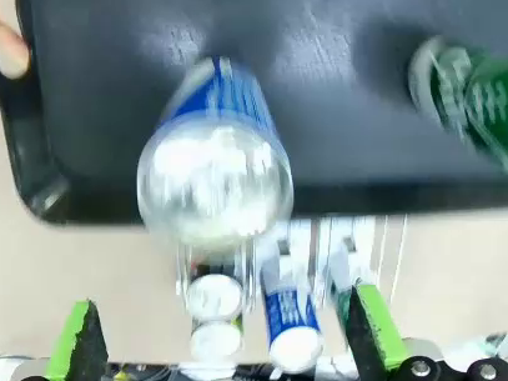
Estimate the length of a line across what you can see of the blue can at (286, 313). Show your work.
Physical span ~ 4.7 cm
Endpoints: (266, 316), (315, 310)
Apparent span = sqrt((315 - 266)**2 + (316 - 310)**2) = 49 px
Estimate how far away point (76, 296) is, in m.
0.559
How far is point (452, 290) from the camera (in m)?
0.528
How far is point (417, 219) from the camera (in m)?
0.493
